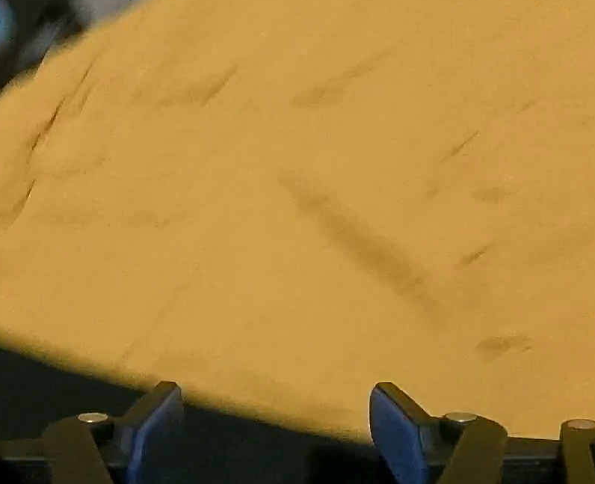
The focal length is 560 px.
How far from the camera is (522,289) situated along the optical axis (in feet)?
0.969

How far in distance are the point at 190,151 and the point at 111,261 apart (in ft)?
0.382

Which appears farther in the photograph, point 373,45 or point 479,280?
point 373,45

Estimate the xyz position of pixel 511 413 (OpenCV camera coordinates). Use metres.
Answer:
(0.103, 0.081, 0.245)

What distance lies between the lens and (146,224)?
15.22 inches

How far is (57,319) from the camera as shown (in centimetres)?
33.9

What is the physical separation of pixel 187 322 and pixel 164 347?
21 millimetres

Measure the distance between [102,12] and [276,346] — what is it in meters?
1.808

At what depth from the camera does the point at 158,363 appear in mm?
302

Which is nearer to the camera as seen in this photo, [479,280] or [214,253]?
[479,280]

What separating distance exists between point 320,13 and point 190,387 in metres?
0.458

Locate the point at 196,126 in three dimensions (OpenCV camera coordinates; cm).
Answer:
(-8.4, -9.8, 45.7)

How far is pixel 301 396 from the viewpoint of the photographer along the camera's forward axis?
0.273 metres

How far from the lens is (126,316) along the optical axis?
0.332m

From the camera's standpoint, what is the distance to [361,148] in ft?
1.333

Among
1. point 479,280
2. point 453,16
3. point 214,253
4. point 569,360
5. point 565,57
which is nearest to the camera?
point 569,360

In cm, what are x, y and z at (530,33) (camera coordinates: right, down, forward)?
(23.9, -21.4, 51.0)

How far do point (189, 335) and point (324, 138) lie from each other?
188 millimetres

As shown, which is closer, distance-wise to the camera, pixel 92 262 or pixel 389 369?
pixel 389 369

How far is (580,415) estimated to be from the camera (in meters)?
0.234

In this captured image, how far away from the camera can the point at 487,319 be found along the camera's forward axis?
11.32 inches

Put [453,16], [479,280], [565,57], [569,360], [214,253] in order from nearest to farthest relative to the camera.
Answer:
[569,360] < [479,280] < [214,253] < [565,57] < [453,16]

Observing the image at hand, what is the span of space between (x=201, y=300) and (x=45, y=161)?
239mm
